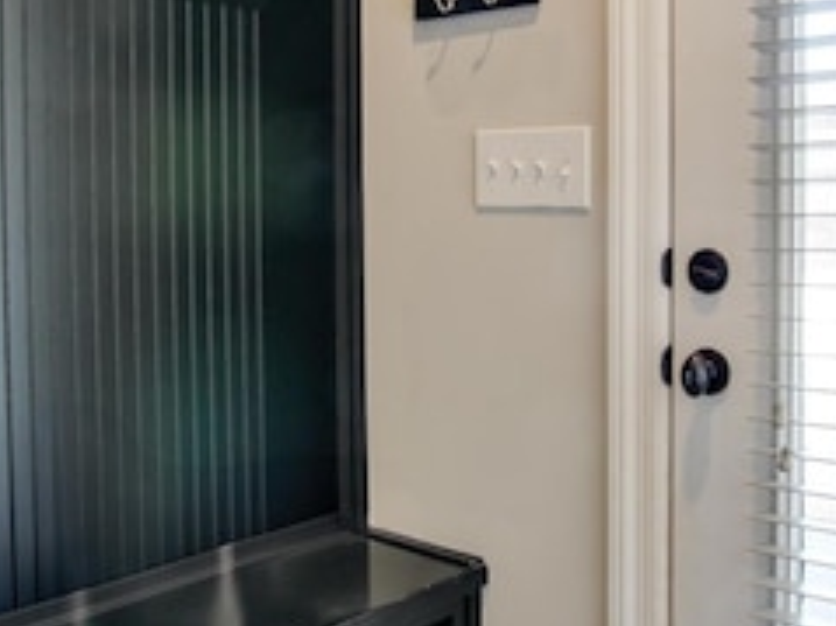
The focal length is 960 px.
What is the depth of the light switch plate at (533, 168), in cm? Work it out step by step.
Endpoints: (473, 168), (592, 168)
Actual size ~ 19.2 cm
Apparent size = 592 - 473 = 119 px
Depth = focal length * actual size / apparent size = 960 * 19.2 / 119 = 154.9 cm
